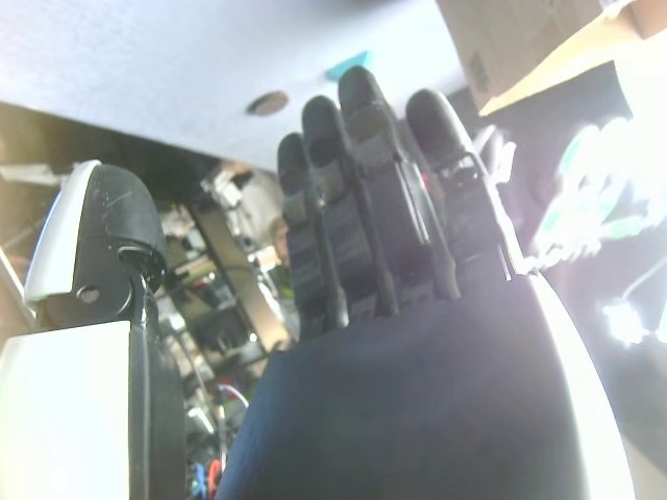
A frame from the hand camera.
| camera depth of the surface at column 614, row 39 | 13 in |
